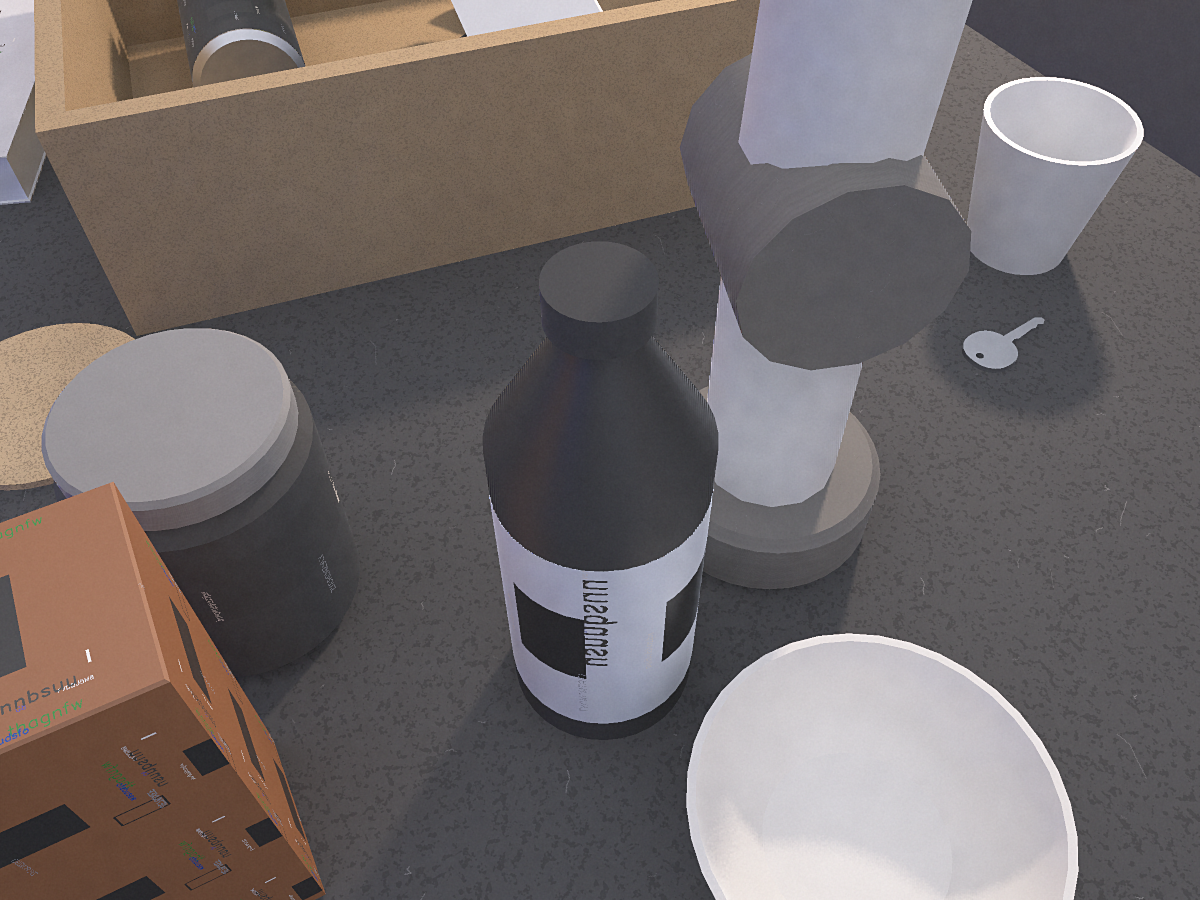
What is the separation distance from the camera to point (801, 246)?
11.50 inches

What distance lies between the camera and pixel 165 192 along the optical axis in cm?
47.4

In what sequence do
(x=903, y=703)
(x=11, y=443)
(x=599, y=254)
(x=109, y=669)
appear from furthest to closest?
(x=11, y=443) > (x=903, y=703) > (x=599, y=254) > (x=109, y=669)

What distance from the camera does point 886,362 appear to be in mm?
512

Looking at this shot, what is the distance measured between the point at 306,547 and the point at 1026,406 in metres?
0.338

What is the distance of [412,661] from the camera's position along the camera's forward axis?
41.0 centimetres

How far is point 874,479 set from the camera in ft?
1.392

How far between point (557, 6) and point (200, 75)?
0.214 m

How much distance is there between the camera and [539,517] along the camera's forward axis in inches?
11.18

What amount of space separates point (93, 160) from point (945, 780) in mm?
432

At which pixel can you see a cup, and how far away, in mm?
(1040, 190), 502 mm

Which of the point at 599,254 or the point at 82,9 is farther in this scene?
the point at 82,9

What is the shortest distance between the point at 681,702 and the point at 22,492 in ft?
1.017

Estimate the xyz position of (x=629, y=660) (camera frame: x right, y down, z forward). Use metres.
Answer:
(0.010, 0.070, 0.342)

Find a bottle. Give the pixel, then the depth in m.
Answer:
(601, 500), 0.278 m

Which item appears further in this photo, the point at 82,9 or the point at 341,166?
the point at 82,9

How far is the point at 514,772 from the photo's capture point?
38.1 centimetres

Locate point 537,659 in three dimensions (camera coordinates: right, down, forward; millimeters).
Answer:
(-22, 72, 356)

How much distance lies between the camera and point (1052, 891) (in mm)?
319
